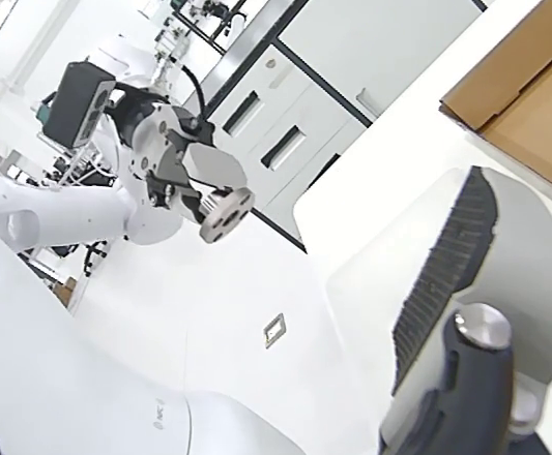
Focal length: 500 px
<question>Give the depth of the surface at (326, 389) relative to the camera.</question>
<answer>Approximately 177.2 cm.</answer>
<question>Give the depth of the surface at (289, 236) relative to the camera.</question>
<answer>Approximately 131.1 cm.</answer>
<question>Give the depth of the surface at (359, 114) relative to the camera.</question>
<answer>Approximately 118.4 cm.</answer>
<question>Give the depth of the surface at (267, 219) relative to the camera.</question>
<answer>Approximately 127.5 cm.</answer>
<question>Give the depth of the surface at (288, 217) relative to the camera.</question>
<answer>Approximately 128.2 cm.</answer>
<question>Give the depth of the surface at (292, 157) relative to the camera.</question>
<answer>Approximately 120.4 cm.</answer>
